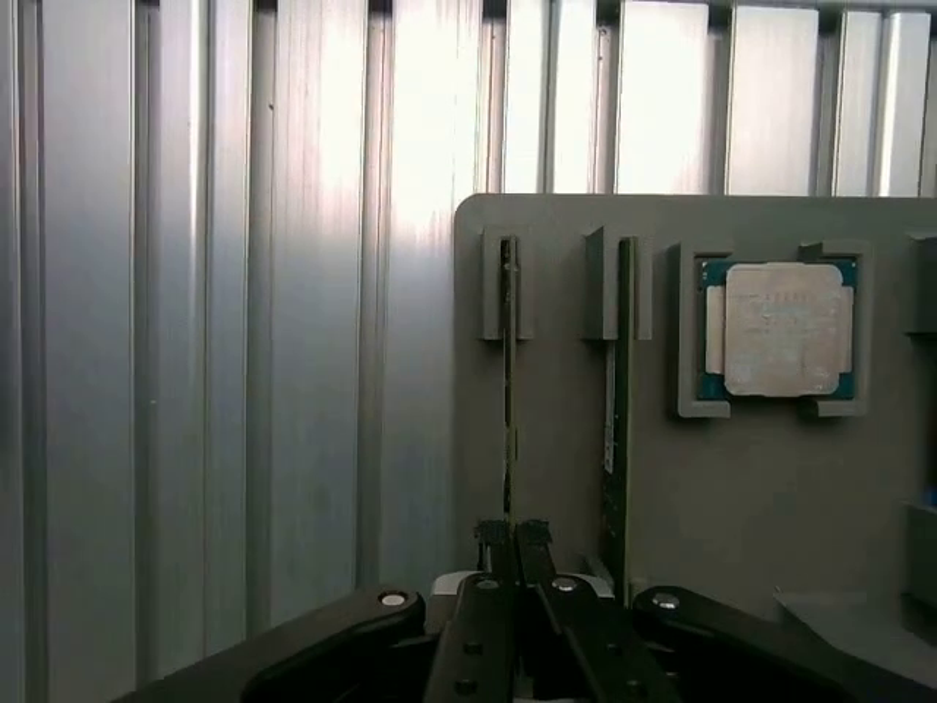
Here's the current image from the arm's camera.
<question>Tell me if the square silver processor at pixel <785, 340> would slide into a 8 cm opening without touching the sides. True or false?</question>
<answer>True</answer>
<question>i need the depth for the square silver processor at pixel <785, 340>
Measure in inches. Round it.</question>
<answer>7 in</answer>
